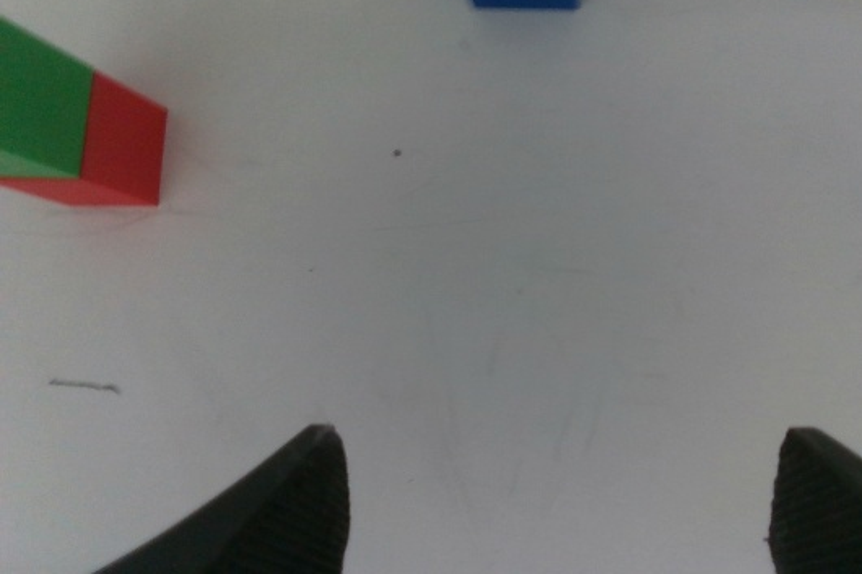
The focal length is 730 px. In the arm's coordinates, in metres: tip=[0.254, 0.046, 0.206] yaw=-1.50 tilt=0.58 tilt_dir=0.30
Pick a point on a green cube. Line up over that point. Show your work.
Green cube: at (44, 78)
Spot straight below the gripper: (606, 458)
Offset right in the picture ≈ -0.203 m
Offset up in the picture ≈ 0.142 m
Picture right, in the arm's axes = (cos(yaw), sin(yaw)) = (cos(-1.50), sin(-1.50)) = (0.071, -0.997)
Picture up, in the arm's axes = (-sin(yaw), cos(yaw)) = (0.997, 0.071)
Move = offset right × picture right + offset up × picture up = -0.203 × (0.071, -0.997) + 0.142 × (0.997, 0.071) = (0.127, 0.212) m
Goal = tip + move = (0.254, 0.046) + (0.127, 0.212) = (0.381, 0.258) m
Distance to move = √(0.127² + 0.212²) = 0.247 m
Lined up to begin with (within 0.02 m)? 0.247 ≥ 0.02, so no
